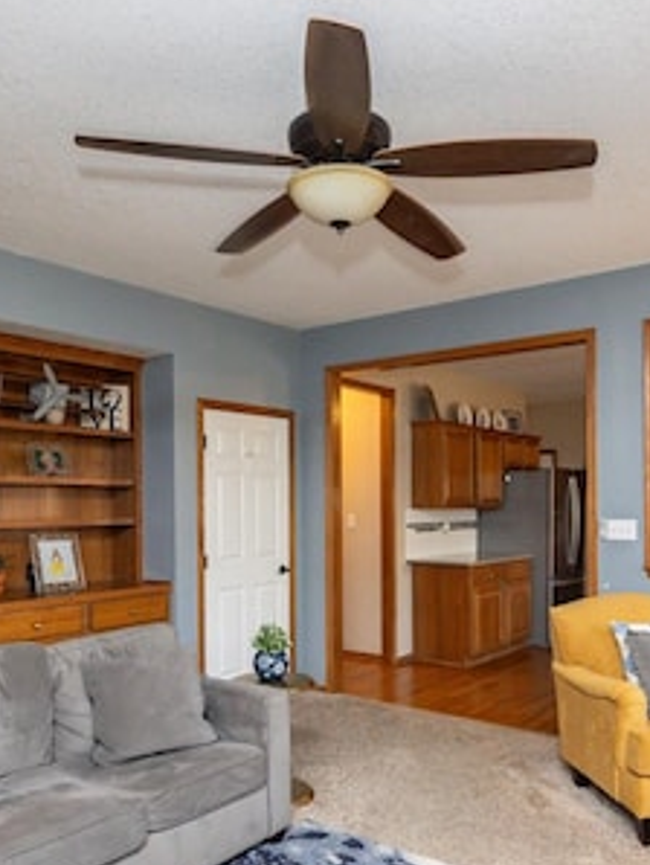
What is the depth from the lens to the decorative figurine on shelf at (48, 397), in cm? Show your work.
Opposite edges: (48, 363), (48, 423)
Physical span parallel to the image plane ≈ 36.2 cm
Span in pixels = 423 - 363 = 60 px
Focal length ≈ 790 px
Depth = focal length × physical span / span in pixels = 790 × 36.2 / 60 = 476.6 cm
